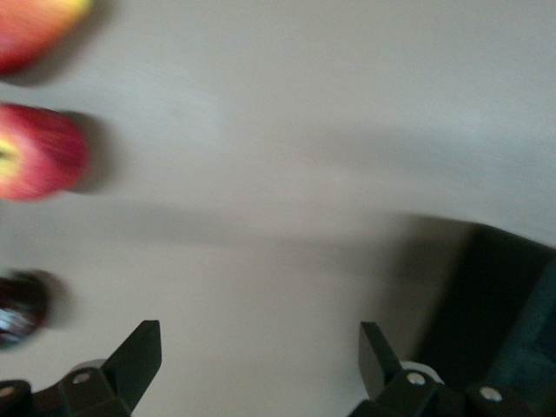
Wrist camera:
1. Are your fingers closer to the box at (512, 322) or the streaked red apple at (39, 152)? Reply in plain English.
If you compare the box at (512, 322) and the streaked red apple at (39, 152), the one nearest the gripper jaws is the box.
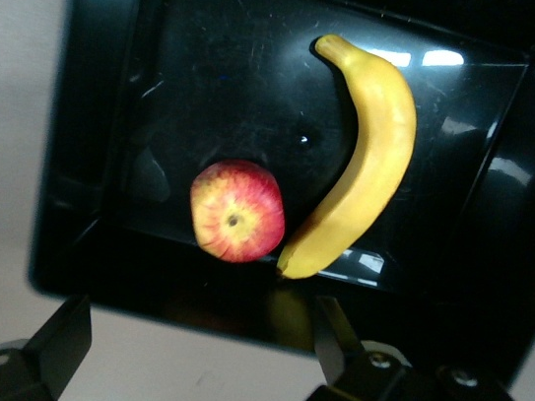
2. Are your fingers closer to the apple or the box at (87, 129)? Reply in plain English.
If you compare the apple and the box, the one nearest the gripper jaws is the apple.
